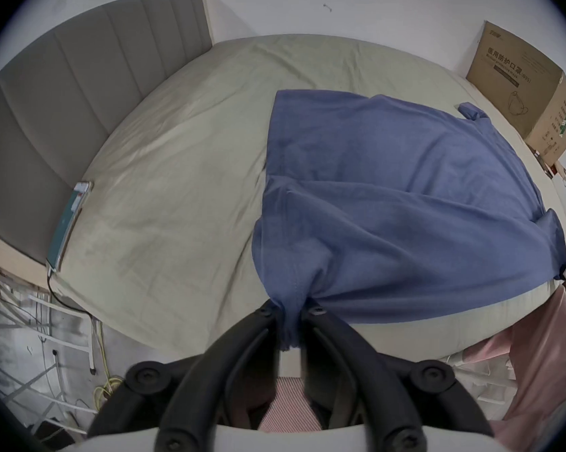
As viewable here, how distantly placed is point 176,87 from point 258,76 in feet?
0.729

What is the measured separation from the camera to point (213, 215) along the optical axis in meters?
0.175

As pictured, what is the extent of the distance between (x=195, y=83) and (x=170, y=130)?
0.212 meters

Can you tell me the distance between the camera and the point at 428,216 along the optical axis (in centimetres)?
15.8

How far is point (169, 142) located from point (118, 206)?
0.118m

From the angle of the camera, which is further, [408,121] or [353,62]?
[353,62]

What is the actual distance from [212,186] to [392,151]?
0.719ft

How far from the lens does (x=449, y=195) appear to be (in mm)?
173

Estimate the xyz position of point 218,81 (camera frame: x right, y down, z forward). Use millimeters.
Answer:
(-144, -316, 329)

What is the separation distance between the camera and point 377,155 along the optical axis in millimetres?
202

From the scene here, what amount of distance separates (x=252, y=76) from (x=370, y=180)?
0.349 meters

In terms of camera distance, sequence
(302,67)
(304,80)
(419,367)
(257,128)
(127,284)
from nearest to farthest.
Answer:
(419,367)
(127,284)
(257,128)
(304,80)
(302,67)

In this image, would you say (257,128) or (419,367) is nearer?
(419,367)

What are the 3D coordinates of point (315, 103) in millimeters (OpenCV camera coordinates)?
(49, -187, 251)

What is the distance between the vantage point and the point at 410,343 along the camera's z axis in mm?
118

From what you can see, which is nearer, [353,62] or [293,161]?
[293,161]

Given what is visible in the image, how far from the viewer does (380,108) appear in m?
0.243

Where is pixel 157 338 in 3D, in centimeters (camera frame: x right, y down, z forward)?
(-10.7, 9.7, 12.4)

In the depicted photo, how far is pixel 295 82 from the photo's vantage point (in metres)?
0.301

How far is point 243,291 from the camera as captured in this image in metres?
0.142

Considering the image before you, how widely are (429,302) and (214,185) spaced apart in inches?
9.28

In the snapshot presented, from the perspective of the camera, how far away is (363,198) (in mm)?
172

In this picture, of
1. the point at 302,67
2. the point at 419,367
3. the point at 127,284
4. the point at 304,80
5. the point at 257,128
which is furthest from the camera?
the point at 302,67
